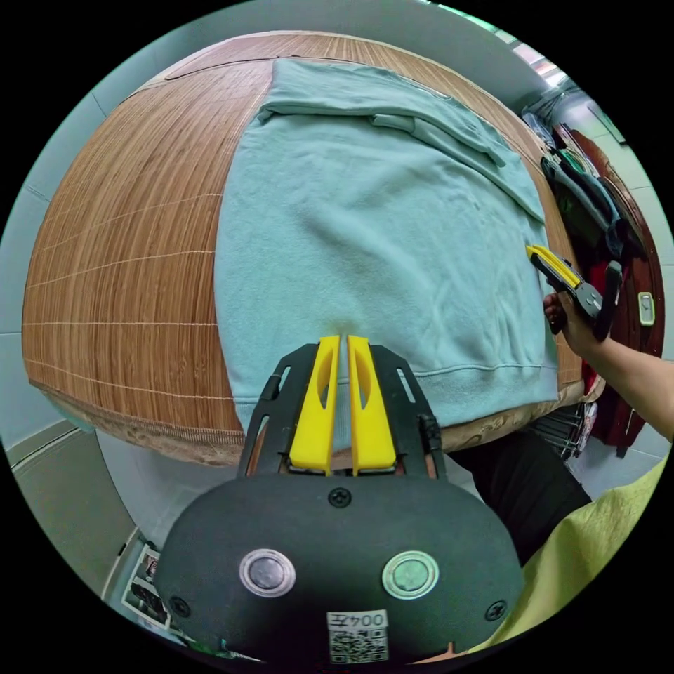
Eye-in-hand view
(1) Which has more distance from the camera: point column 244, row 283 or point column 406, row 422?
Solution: Point column 244, row 283
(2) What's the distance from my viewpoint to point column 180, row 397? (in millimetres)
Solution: 141 millimetres
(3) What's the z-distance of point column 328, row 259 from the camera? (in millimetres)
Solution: 157 millimetres
